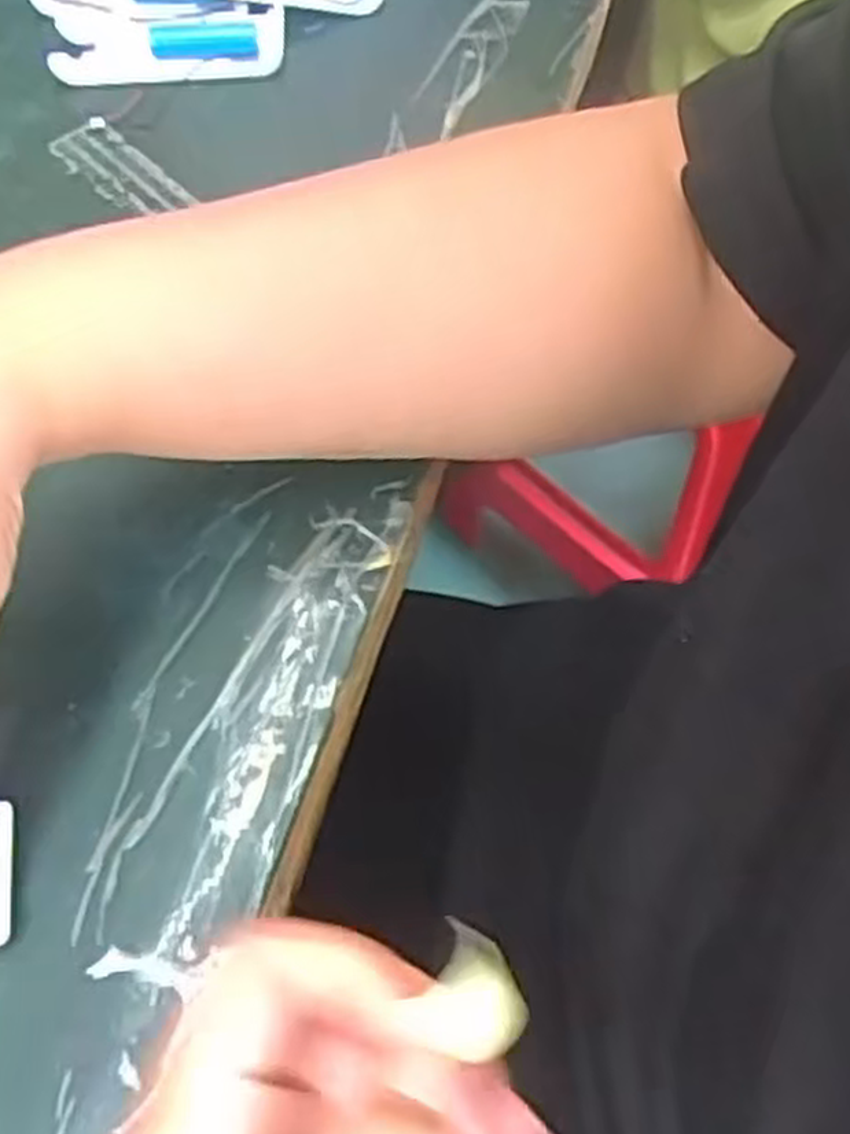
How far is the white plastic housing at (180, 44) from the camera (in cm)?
49.7
